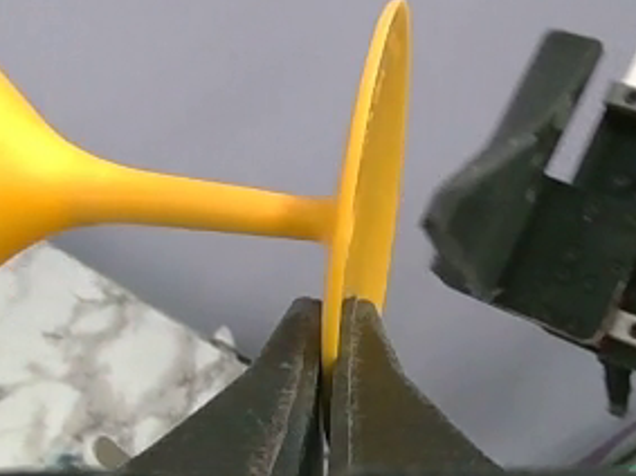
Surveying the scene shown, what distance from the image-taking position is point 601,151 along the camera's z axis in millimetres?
312

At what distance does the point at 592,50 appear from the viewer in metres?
0.300

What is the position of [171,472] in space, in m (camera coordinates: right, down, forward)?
(-0.013, 0.021, 0.079)

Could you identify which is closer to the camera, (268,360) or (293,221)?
(268,360)

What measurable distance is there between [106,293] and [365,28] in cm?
32.7

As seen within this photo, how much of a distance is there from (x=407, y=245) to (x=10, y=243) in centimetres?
64.3

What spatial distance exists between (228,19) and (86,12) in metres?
0.114

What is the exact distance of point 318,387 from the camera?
0.111 metres

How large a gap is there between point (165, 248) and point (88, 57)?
7.59 inches

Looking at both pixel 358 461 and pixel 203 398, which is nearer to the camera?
pixel 358 461

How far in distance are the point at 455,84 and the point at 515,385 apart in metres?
0.336

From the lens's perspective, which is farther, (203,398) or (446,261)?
(203,398)

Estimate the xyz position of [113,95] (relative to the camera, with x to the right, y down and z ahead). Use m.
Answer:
(-0.168, -0.118, 0.736)

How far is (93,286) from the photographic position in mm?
784

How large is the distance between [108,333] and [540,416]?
43.0cm

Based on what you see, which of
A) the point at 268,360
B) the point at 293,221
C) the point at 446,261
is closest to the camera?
the point at 268,360

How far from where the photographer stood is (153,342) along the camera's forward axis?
2.569ft

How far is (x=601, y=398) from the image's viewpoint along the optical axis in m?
0.853

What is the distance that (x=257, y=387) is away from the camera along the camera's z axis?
10.4cm

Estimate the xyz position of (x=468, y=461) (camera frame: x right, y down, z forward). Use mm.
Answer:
(13, 20, 78)

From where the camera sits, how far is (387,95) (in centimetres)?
15.8

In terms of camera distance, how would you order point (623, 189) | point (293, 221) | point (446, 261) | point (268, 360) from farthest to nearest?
point (623, 189) → point (446, 261) → point (293, 221) → point (268, 360)

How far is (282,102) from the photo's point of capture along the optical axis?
2.333 ft
